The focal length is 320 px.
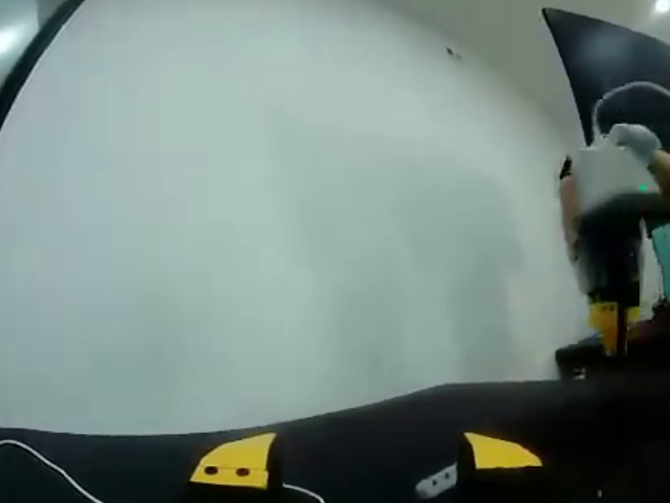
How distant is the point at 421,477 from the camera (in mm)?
241

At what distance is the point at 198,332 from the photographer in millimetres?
557

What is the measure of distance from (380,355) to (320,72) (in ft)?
2.80

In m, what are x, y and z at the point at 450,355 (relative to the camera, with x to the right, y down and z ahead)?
(0.321, 0.286, 0.825)

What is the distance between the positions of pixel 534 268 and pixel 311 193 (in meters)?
1.00

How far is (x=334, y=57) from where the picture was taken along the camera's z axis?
97.5 centimetres

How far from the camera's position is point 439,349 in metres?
0.81

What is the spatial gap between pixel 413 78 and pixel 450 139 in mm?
307

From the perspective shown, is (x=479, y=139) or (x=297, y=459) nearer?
(x=297, y=459)

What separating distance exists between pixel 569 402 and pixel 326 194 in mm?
679

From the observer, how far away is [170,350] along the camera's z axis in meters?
0.52

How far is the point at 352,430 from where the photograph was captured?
1.509 ft

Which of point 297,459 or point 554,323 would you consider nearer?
point 297,459

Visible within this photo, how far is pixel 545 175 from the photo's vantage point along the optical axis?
1526mm

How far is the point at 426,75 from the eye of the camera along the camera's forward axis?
47.82 inches

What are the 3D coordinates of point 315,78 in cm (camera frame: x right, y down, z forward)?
(-6.9, -53.7, 89.9)

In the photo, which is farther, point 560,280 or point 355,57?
point 560,280

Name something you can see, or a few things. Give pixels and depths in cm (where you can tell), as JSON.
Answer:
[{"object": "black monitor", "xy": [634, 66]}, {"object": "white wall", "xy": [251, 204], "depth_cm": 68.7}]
